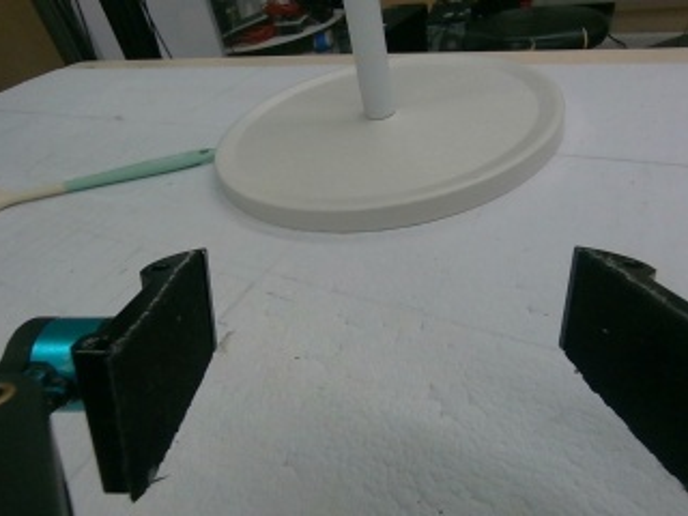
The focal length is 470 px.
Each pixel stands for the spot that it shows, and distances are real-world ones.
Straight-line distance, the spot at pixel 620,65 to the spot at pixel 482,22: 0.94 meters.
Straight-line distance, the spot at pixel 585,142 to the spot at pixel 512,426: 0.17 meters.
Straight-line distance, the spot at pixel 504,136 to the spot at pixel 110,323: 0.21 meters.
